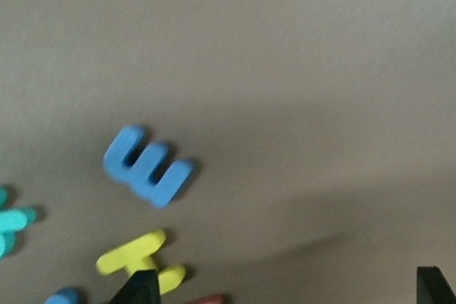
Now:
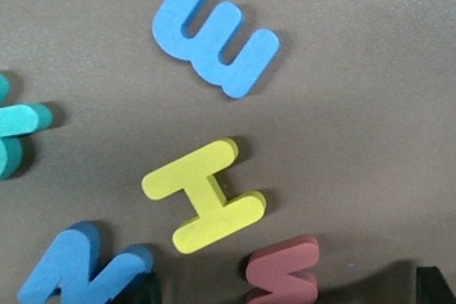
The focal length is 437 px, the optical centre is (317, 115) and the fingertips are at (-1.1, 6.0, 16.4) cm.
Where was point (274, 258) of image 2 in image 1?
out of view
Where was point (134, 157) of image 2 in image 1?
[92, 244]
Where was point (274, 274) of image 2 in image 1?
out of view
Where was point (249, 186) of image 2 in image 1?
[172, 262]
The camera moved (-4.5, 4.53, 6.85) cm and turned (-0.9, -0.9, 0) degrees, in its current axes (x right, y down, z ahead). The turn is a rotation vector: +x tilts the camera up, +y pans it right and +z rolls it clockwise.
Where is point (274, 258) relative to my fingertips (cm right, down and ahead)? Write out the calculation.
In image 1: out of view, so can't triangulate
Estimated depth ≈ 14.4 cm
Right of the camera = (x - centre x) * depth / focal length = (274 - 317) * 14.4 / 437 = -1.4 cm
Down from the camera = (y - centre y) * depth / focal length = (258 - 115) * 14.4 / 437 = 4.7 cm
From the fingertips = (right, down, depth) - fingertips = (-1.4, 4.7, 14.4) - (-1.1, 6.0, 16.4) = (-0.3, -1.3, -2.0) cm
Between the fingers? maybe
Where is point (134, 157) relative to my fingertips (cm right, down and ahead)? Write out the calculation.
In image 1: (92, 244)
Lens distortion: small
Without the rotation = (92, 244) rotated by (0.9, 0.9, 0) degrees = (102, 236)
Disparity in y = 236 - 157 = 79 px
Pixels from centre = 236 - 115 = 121 px
Depth = (focal length * move down - pixels from centre * move ahead) / disparity = (437 * 4.53 - 121 * 6.85) / 79 = (1979.61 - 828.85) / 79 = 1150.76 / 79 = 14.6 cm
Right of the camera = (x - centre x) * depth / focal length = (134 - 317) * 14.6 / 437 = -6.1 cm
Down from the camera = (y - centre y) * depth / focal length = (157 - 115) * 14.6 / 437 = 1.4 cm
From the fingertips = (right, down, depth) - fingertips = (-6.1, 1.4, 14.6) - (-1.1, 6.0, 16.4) = (-5.0, -4.6, -1.8) cm
Between the fingers? no
